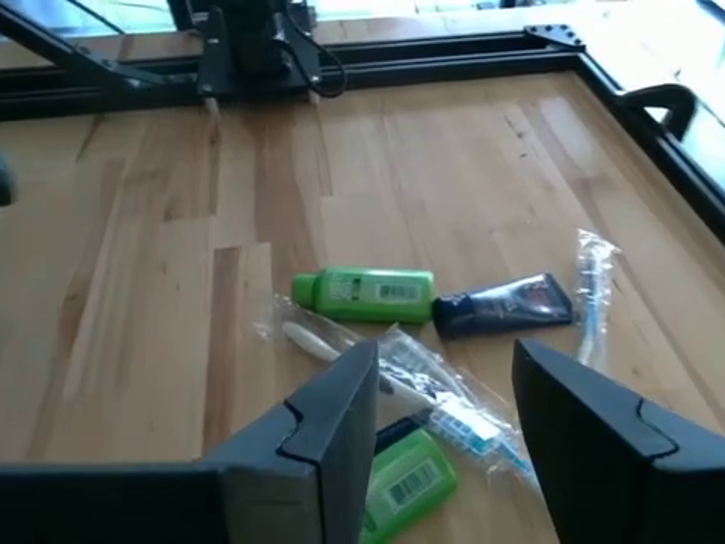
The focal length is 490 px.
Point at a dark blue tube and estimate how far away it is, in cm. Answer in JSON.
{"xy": [506, 307], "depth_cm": 33.0}
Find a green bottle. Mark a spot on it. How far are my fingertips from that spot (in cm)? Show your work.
Where the fingertips would meet: at (454, 354), depth ≈ 10.9 cm
Green bottle: at (363, 292), depth ≈ 32.8 cm
Forward = object depth - fingertip depth = 32.8 - 10.9 = 21.9 cm
Right of the fingertips ≈ -4.0 cm
Down from the fingertips ≈ -0.4 cm
Total distance = √(forward² + right² + down²) = √(21.9² + (-4.0)² + (-0.4)²) = 22.3 cm
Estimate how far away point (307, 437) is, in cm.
6.3
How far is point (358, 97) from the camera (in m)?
0.529
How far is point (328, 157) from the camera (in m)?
0.460
